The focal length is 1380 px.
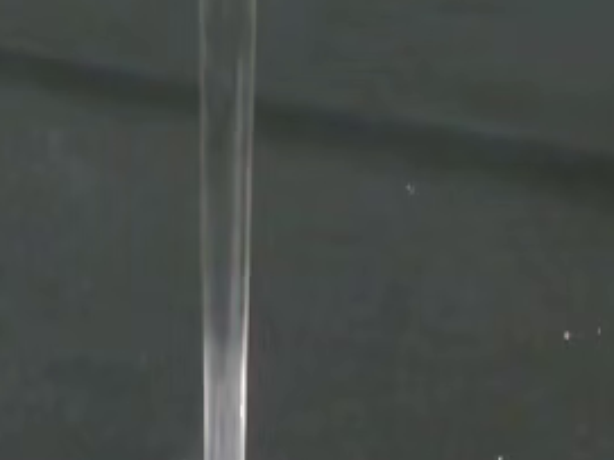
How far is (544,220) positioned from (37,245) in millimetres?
168

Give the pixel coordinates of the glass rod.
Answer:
(225, 243)

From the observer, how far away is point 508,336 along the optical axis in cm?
43.6

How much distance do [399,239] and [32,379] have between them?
129mm

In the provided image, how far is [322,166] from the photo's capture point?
1.563 feet

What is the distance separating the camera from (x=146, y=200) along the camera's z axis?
461mm

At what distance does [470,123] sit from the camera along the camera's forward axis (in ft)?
1.62

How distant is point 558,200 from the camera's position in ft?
1.55

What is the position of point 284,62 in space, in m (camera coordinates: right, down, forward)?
(-0.008, -0.062, 0.509)

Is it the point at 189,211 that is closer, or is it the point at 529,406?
the point at 529,406

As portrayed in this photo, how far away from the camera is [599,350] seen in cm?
43.5

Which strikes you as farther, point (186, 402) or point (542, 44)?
point (542, 44)

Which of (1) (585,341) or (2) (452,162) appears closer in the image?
(1) (585,341)

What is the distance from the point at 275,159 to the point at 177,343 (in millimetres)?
85

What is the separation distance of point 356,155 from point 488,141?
4.7 centimetres

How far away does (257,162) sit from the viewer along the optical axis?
47.7 cm

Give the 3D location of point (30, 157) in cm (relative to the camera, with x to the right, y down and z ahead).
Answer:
(-9.5, -2.5, 47.0)

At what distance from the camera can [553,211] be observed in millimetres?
470
